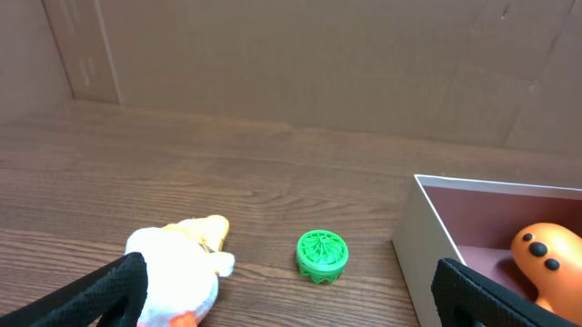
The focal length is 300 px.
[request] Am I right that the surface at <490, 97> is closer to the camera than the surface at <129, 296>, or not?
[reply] no
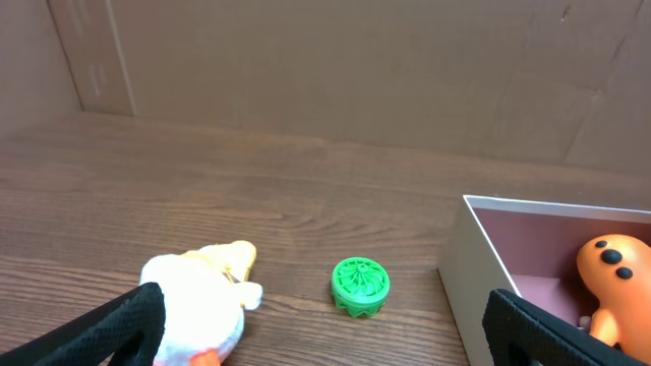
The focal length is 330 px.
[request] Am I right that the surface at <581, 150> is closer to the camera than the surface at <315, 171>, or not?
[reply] no
